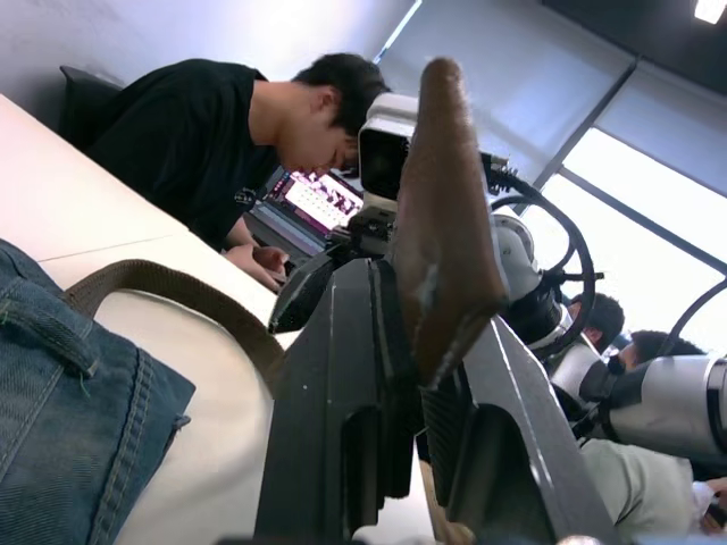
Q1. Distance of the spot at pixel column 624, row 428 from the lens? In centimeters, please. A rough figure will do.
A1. Roughly 32 centimeters

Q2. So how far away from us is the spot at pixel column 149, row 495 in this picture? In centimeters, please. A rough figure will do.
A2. Roughly 23 centimeters

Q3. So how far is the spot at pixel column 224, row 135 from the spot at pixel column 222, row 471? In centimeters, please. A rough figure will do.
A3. Roughly 72 centimeters

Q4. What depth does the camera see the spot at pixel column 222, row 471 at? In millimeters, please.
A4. Roughly 272 millimeters

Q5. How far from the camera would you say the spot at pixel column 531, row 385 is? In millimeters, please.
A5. Roughly 67 millimeters

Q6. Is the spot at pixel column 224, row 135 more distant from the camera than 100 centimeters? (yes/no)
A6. No

